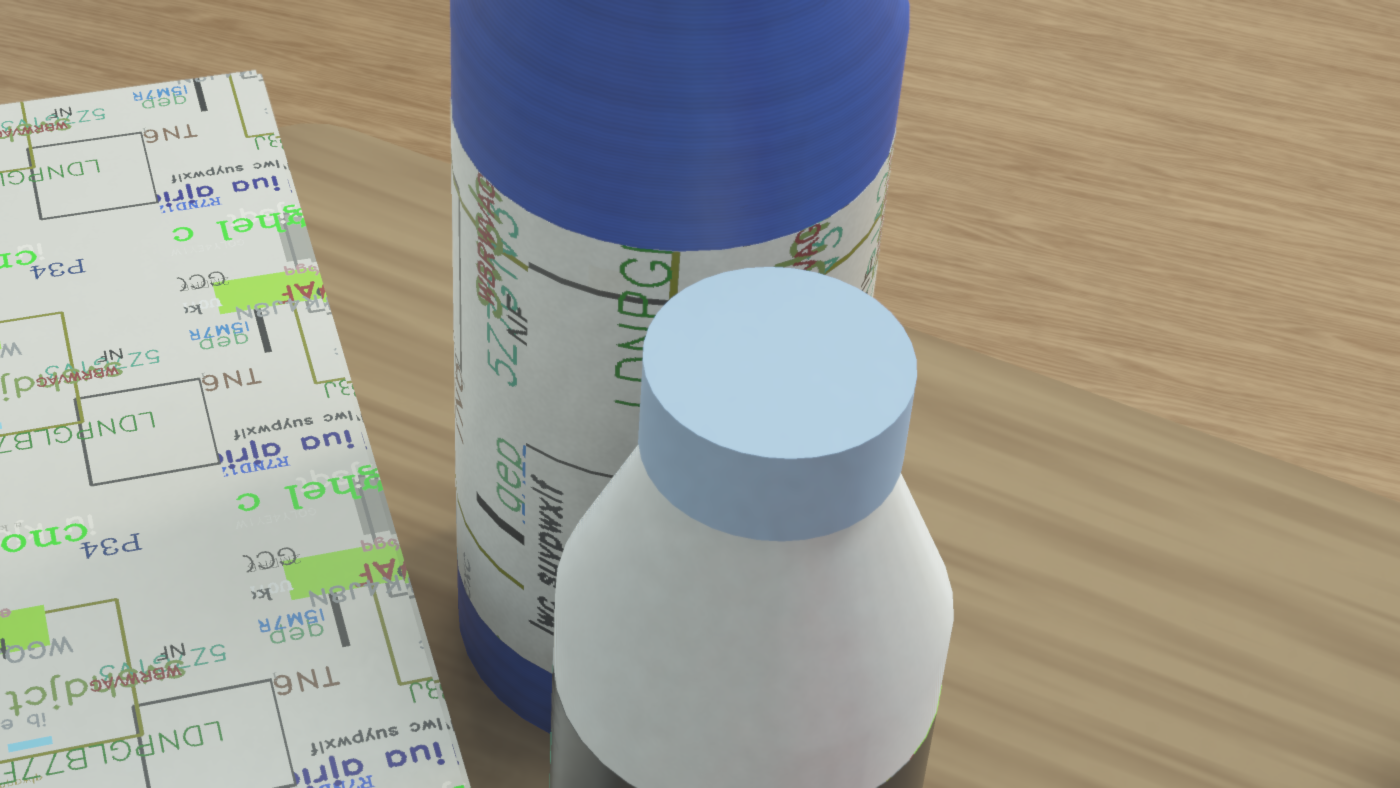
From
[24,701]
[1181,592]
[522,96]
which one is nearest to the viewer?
[522,96]

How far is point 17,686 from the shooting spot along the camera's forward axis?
1.234ft

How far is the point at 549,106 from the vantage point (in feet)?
1.07

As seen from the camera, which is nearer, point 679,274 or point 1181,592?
point 679,274

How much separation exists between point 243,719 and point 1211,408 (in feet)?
4.93

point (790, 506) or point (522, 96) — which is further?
point (522, 96)

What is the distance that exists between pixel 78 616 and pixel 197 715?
26 mm

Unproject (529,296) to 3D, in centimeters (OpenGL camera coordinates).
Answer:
(-2.3, 1.3, -34.8)

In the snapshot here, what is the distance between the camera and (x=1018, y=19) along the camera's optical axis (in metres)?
2.12

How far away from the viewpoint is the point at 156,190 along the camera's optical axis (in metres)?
0.45

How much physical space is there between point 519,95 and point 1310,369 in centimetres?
158.8

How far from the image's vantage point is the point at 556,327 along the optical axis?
34.9 centimetres

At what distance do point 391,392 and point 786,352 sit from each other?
18.3 cm

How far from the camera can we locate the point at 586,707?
1.014 ft

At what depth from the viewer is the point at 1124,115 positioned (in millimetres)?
2042

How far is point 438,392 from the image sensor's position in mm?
462

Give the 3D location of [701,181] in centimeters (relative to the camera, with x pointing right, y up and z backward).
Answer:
(0.0, 2.6, -32.7)

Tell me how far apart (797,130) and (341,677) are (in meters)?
0.11

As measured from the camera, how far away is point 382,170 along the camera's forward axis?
50.3 centimetres

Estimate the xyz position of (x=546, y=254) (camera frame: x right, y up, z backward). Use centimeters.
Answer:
(-2.0, 1.8, -34.1)

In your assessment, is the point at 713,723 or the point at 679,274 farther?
the point at 679,274

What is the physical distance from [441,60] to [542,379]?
1714mm

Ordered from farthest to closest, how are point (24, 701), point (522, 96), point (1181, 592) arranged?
point (1181, 592) → point (24, 701) → point (522, 96)
